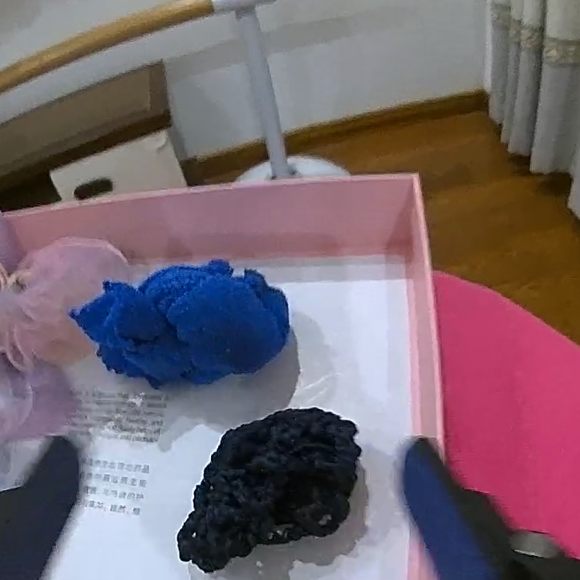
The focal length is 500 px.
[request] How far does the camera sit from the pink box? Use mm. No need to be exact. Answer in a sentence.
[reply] Looking through the camera, the pink box is about 238 mm away.
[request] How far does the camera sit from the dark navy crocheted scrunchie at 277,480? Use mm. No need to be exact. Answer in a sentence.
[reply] Looking through the camera, the dark navy crocheted scrunchie at 277,480 is about 161 mm away.
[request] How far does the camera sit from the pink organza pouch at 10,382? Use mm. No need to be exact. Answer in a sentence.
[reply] Looking through the camera, the pink organza pouch at 10,382 is about 210 mm away.
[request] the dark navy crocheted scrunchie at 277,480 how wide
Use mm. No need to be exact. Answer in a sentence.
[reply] Measured across, the dark navy crocheted scrunchie at 277,480 comes to 61 mm.
